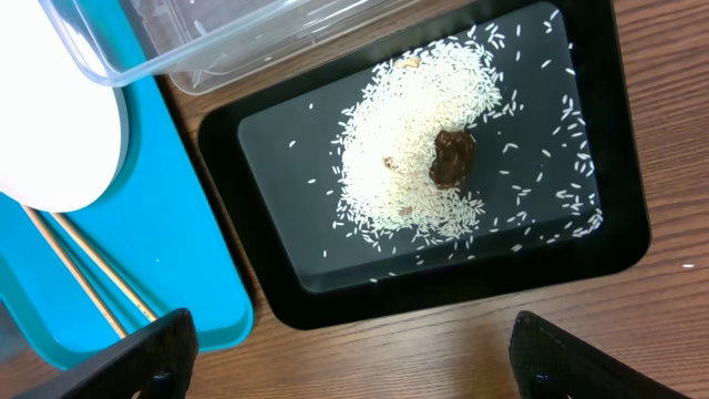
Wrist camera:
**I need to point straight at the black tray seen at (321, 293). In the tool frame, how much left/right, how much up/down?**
Aligning the claw with the black tray seen at (321, 293) in the gripper frame takes 2.8 centimeters left and 14.2 centimeters down.

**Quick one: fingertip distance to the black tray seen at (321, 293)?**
Distance from the claw tips to the black tray is estimated at 23.7 centimeters.

